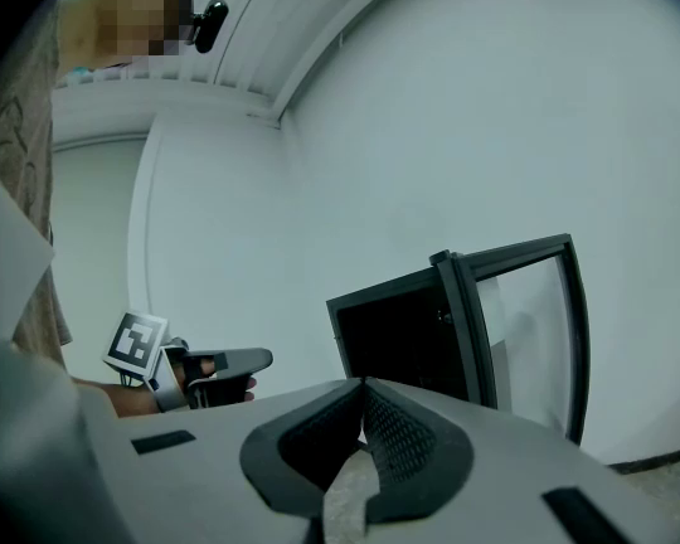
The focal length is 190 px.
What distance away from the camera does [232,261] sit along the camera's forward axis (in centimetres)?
98.8

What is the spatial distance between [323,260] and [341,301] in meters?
0.695

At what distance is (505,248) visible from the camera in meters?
0.230

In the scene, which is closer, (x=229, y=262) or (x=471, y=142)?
(x=471, y=142)

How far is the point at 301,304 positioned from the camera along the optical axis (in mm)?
1143

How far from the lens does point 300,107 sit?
4.382 ft

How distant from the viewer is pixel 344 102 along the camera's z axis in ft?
3.240

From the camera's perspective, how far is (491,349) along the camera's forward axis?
231 mm

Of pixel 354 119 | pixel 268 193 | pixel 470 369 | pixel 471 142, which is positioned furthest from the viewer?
pixel 268 193

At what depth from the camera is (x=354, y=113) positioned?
0.931 meters

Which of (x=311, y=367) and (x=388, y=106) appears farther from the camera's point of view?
(x=311, y=367)

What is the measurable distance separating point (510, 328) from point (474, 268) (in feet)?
1.565

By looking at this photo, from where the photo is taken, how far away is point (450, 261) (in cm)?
23.0

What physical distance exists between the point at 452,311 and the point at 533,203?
507mm

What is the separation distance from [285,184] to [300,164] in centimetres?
19.0

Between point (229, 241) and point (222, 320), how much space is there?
42.8 cm

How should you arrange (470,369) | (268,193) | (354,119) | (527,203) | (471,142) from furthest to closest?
1. (268,193)
2. (354,119)
3. (471,142)
4. (527,203)
5. (470,369)

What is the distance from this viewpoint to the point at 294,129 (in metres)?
1.358

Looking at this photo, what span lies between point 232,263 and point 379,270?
0.776 metres

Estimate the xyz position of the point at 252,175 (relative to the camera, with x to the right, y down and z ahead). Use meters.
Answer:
(-0.604, -0.651, 1.192)

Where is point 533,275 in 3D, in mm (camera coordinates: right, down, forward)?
(589, 4, 413)

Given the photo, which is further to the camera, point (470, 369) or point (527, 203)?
point (527, 203)

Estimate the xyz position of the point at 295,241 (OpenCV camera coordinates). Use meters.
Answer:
(-0.293, -0.201, 1.241)
